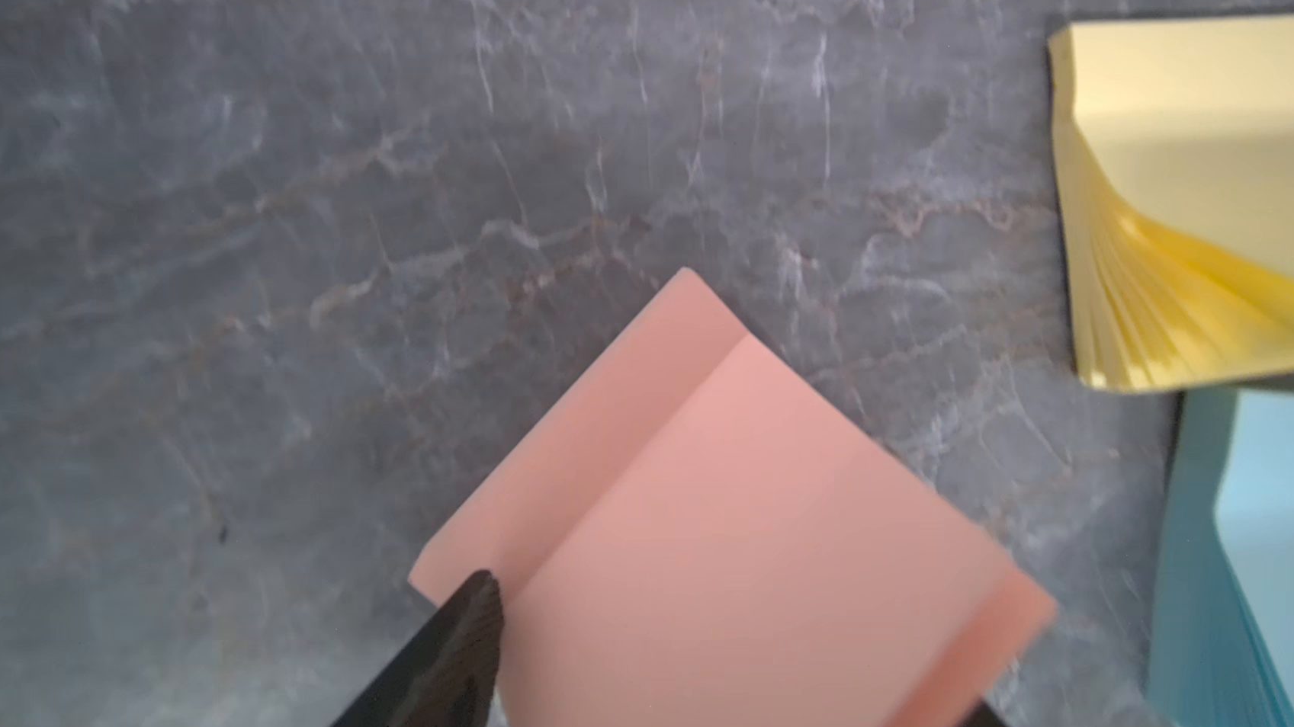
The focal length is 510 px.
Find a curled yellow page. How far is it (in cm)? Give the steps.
Position in the image: (1218, 121)
Opposite edges: (1215, 19), (1231, 378)
Size in the image = √((1231 - 1215)² + (378 - 19)²) = 359 px
Physical size ≈ 7.5 cm
Depth = focal length · physical size / size in the image = 510 · 7.5 / 359 = 10.7 cm
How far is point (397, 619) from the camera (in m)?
0.105
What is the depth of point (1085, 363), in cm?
11.6
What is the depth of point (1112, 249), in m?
0.106
